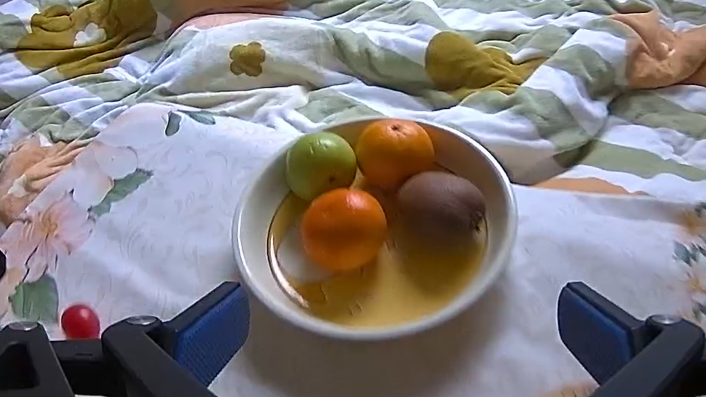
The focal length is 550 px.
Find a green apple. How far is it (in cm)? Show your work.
Position in the image: (321, 162)
Endpoints: (286, 175), (353, 151)
Apparent span = sqrt((353 - 286)^2 + (175 - 151)^2) = 71 px
True span ≈ 5.2 cm
Distance from the camera = focal length * true span / apparent span = 550 * 5.2 / 71 = 40.3 cm
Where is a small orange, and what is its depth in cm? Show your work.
Position in the image: (346, 224)
Endpoints: (300, 229), (386, 229)
Apparent span = 386 - 300 = 86 px
True span ≈ 5.6 cm
Distance from the camera = focal length * true span / apparent span = 550 * 5.6 / 86 = 35.8 cm
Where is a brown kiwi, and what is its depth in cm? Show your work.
Position in the image: (442, 204)
Endpoints: (398, 190), (484, 218)
Apparent span = sqrt((484 - 398)^2 + (218 - 190)^2) = 90 px
True span ≈ 6.2 cm
Distance from the camera = focal length * true span / apparent span = 550 * 6.2 / 90 = 37.9 cm
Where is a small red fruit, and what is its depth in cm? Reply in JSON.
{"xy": [78, 319], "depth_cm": 32.1}
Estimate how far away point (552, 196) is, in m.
0.427
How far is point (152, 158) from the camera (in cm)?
46.8
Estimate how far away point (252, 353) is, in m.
0.327
